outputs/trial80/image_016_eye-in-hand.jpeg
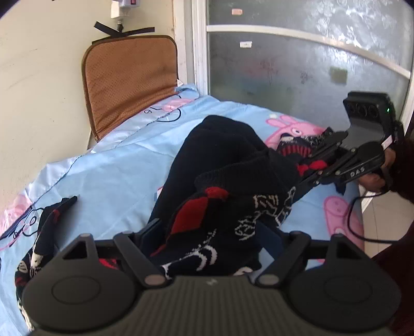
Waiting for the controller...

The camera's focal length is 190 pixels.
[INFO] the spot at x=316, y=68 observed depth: 42.4 cm
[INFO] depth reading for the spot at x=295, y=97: 51.3 cm
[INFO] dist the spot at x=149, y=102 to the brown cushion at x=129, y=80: 10.0 cm
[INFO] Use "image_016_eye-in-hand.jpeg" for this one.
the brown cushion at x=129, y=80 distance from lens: 42.7 cm
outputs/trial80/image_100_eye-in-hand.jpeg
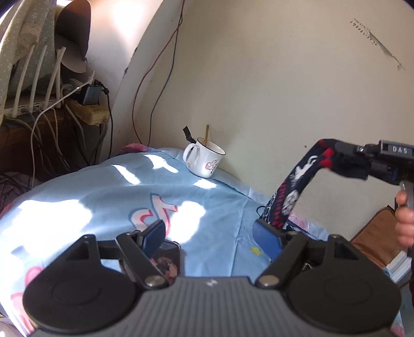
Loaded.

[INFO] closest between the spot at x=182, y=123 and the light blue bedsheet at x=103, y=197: the light blue bedsheet at x=103, y=197
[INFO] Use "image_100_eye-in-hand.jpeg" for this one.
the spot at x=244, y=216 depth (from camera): 45.0 cm
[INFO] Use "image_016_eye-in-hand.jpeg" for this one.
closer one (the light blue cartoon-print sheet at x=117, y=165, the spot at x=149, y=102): the light blue cartoon-print sheet at x=117, y=165
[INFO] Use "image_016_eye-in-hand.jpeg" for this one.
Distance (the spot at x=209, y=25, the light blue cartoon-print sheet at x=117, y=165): 51.6 cm
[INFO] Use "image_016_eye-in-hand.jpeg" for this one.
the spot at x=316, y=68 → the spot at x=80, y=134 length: 64.4 cm
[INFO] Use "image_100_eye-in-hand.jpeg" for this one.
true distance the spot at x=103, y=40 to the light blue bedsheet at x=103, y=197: 44.8 cm
